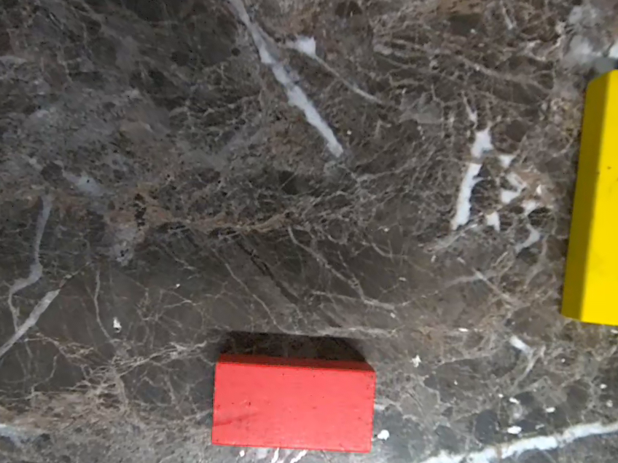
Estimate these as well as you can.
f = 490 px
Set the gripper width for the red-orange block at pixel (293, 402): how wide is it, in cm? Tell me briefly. To grasp the red-orange block at pixel (293, 402), the gripper must open about 3.1 cm.
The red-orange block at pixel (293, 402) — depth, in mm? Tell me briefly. The estimated depth of the red-orange block at pixel (293, 402) from the camera is 180 mm.
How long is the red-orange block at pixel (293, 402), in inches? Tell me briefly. The length of the red-orange block at pixel (293, 402) is about 2.3 in.
